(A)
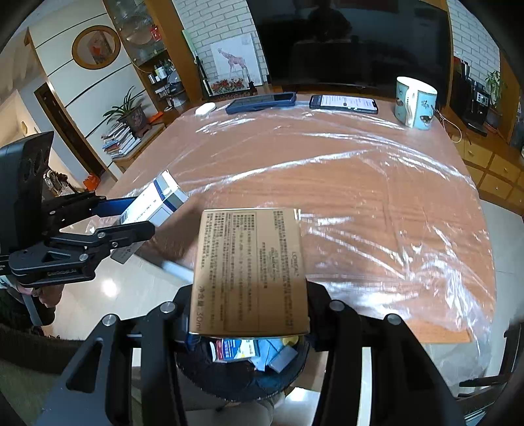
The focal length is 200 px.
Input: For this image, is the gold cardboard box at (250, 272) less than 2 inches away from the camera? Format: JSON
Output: {"estimate": false}
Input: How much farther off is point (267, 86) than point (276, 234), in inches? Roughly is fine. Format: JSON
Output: {"estimate_in": 51}
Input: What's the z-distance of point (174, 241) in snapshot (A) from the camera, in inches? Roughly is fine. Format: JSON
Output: {"estimate_in": 9}
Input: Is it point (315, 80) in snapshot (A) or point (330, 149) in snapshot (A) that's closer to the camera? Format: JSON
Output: {"estimate": "point (330, 149) in snapshot (A)"}
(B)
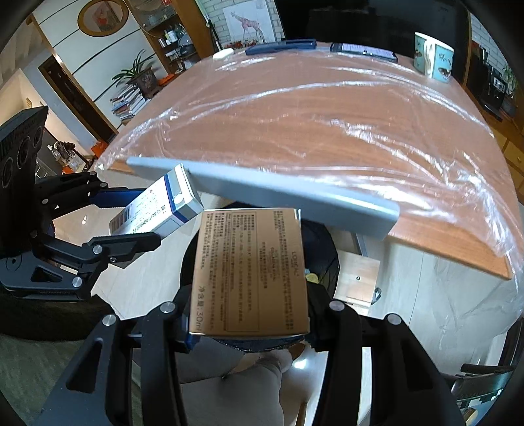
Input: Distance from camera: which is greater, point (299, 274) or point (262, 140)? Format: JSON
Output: {"estimate": "point (262, 140)"}
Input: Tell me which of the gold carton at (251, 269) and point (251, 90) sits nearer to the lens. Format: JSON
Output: {"estimate": "gold carton at (251, 269)"}
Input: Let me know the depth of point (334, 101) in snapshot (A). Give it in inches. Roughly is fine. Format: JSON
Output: {"estimate_in": 13}
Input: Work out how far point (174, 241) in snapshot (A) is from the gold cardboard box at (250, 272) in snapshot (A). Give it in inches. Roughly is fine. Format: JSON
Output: {"estimate_in": 7}
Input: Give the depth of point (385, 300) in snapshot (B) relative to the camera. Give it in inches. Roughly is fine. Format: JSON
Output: {"estimate_in": 28}
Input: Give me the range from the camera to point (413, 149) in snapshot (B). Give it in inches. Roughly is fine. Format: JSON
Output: {"estimate_in": 5}
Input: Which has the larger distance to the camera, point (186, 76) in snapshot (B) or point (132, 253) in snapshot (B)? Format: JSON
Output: {"estimate": "point (186, 76) in snapshot (B)"}
